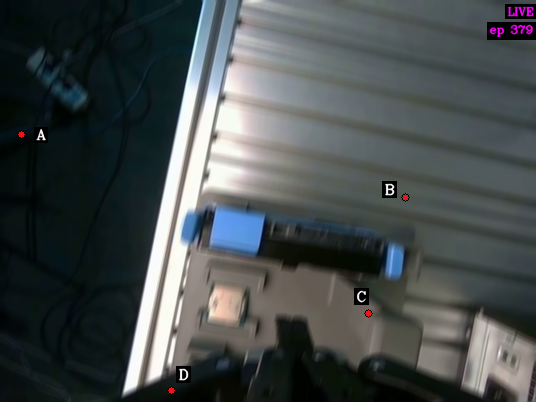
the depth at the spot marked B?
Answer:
337 mm
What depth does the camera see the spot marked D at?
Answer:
90 mm
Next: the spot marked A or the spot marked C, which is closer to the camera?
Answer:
the spot marked C
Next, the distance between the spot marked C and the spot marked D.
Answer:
154 mm
